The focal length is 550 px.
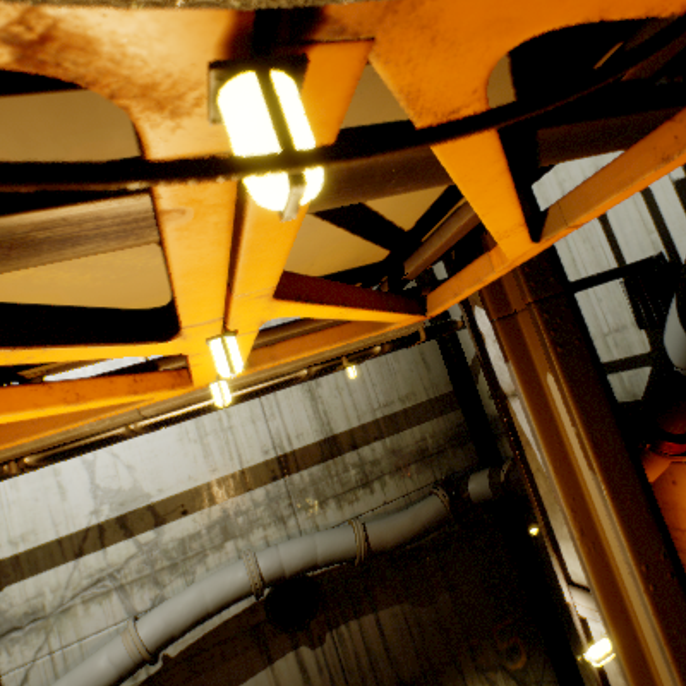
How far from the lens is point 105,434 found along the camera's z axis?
3834 millimetres

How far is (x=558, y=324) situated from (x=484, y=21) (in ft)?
8.62

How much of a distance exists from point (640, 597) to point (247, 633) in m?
7.38

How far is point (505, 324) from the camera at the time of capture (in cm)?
332

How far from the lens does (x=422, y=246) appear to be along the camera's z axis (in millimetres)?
2244

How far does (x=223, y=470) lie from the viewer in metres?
9.19

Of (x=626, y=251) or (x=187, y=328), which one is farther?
(x=626, y=251)

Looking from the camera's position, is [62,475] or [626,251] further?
[62,475]

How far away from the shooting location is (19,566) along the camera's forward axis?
8440mm

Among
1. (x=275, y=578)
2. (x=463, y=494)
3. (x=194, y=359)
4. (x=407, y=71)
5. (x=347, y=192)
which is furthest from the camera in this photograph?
(x=463, y=494)

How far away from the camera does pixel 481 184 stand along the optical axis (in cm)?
101

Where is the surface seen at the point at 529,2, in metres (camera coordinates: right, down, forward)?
(0.18, -0.34, 0.50)

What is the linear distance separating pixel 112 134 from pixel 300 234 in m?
1.01

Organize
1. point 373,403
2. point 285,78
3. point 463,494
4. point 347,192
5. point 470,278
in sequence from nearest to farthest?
point 285,78 → point 347,192 → point 470,278 → point 463,494 → point 373,403

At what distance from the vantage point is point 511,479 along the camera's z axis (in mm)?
7975

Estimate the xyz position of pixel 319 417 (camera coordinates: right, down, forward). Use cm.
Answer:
(-33, 122, 964)

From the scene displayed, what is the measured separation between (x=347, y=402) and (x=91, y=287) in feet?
26.0

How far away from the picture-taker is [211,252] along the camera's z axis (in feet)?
3.10

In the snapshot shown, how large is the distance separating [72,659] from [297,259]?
27.0 ft

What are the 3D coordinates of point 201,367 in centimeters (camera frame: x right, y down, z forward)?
(-51, 8, 216)

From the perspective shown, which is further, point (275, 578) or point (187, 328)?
point (275, 578)

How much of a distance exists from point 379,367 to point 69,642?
5.89 meters

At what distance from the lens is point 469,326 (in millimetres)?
4003
